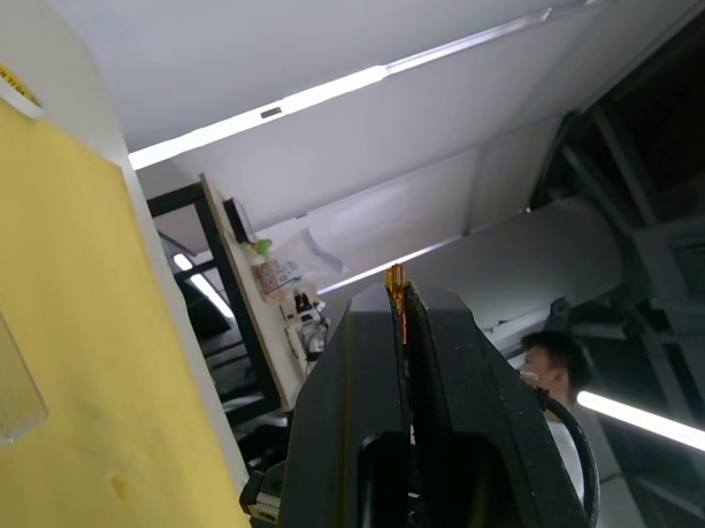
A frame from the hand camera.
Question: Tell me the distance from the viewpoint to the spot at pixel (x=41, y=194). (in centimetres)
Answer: Roughly 38.0 cm.

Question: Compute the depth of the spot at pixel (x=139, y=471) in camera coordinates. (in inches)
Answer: Roughly 14.0 in.

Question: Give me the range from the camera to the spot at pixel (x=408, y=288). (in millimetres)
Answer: Roughly 96 mm.

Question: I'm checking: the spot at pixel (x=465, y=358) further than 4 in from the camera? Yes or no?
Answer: No.

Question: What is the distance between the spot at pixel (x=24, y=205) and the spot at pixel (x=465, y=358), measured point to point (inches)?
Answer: Roughly 15.6 in.

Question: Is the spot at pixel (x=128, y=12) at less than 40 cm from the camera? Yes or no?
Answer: No.

